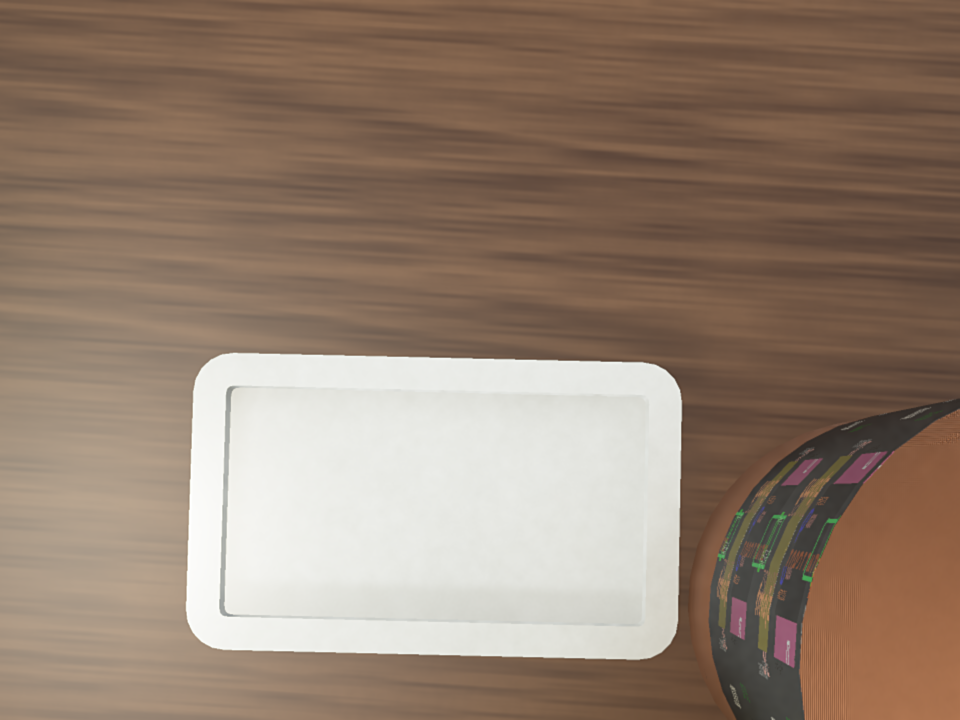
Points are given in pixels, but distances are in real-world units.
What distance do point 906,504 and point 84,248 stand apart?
234 millimetres

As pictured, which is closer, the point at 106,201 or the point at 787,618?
the point at 787,618

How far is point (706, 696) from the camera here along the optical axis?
0.42 meters

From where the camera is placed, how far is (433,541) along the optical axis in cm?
41.8

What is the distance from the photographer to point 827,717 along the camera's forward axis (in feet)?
0.82

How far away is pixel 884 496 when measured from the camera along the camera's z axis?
0.25 metres

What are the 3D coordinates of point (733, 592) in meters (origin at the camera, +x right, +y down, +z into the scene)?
(0.043, 0.039, 0.346)

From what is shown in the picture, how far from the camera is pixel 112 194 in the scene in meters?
0.43

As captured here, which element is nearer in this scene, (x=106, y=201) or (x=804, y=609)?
(x=804, y=609)

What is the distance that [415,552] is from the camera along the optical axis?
1.372 feet

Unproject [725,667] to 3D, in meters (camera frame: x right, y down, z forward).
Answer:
(0.043, 0.054, 0.360)

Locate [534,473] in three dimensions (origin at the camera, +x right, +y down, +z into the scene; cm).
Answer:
(1.1, 2.3, 41.9)

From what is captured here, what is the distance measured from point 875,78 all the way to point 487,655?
0.472 ft

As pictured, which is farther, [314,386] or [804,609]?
[314,386]

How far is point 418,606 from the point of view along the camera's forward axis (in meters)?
0.42

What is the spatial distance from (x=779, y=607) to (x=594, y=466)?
12.9cm

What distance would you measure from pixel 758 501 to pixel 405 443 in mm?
87

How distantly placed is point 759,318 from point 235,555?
118 mm

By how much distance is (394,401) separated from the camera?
420 millimetres

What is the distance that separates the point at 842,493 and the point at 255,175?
0.18 metres

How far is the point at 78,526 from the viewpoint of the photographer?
42.2 cm
